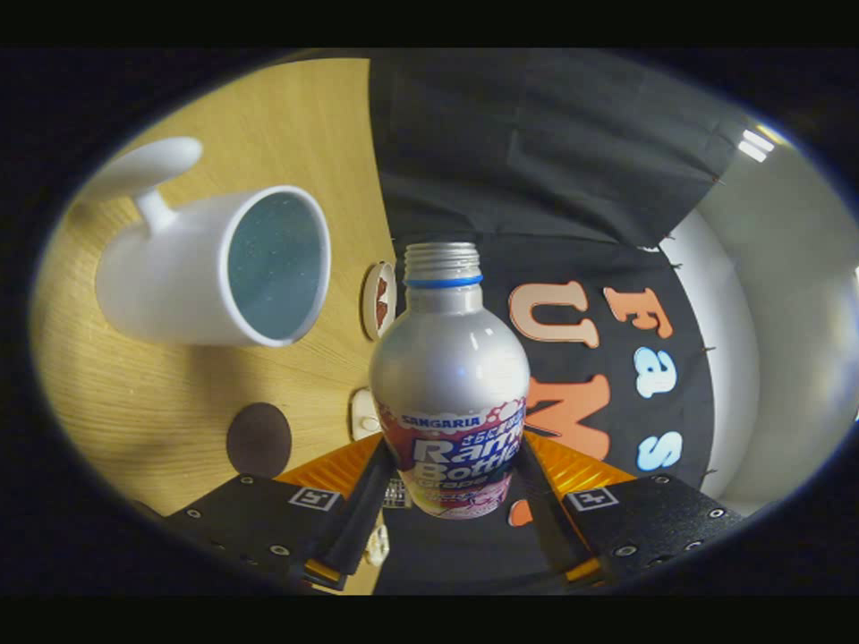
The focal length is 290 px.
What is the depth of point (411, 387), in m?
0.10
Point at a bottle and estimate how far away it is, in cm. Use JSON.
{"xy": [450, 360], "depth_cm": 9.4}
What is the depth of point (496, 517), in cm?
64.0
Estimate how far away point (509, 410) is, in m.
0.10
